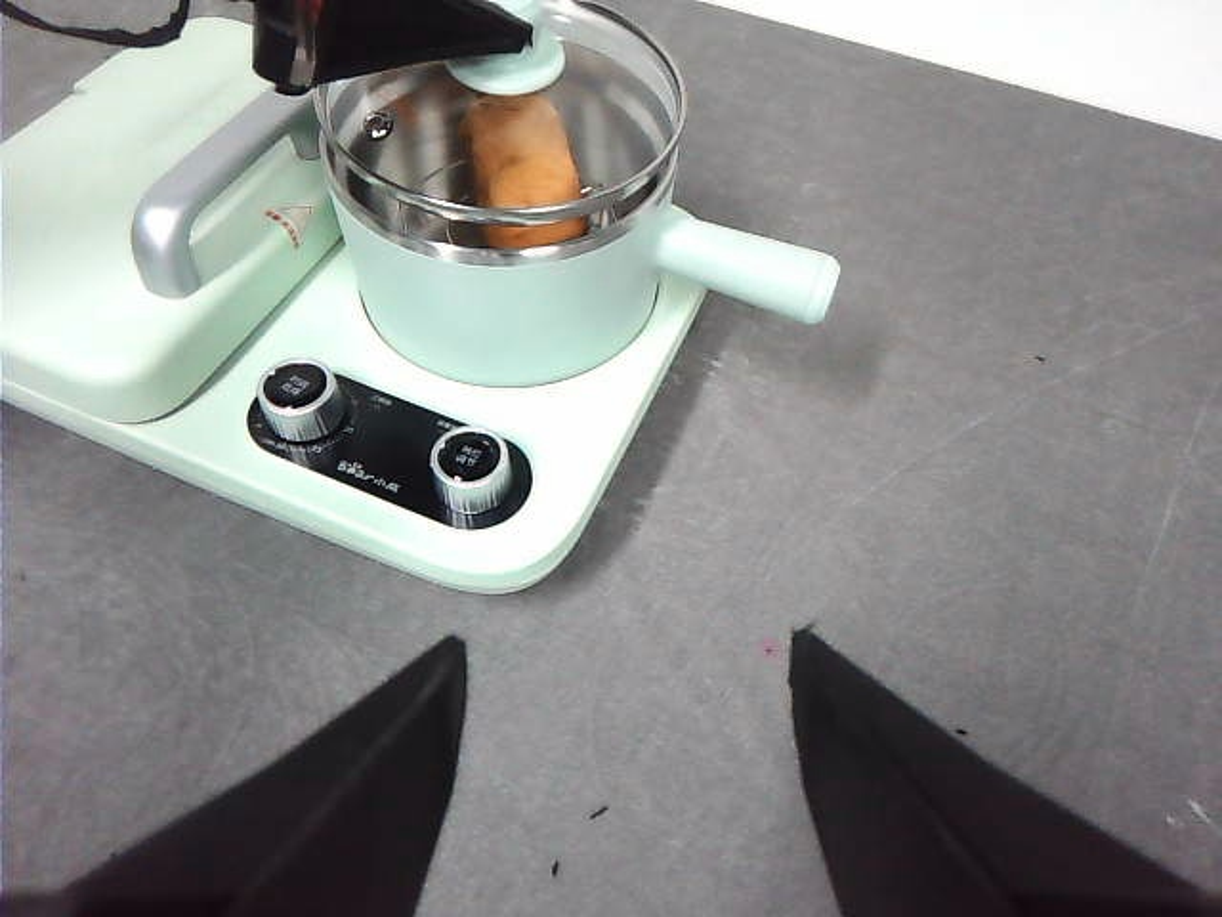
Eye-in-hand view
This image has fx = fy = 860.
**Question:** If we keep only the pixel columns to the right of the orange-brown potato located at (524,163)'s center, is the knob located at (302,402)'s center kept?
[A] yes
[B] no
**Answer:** B

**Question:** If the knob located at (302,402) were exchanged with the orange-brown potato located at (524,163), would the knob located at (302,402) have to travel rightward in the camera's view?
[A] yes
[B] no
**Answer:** A

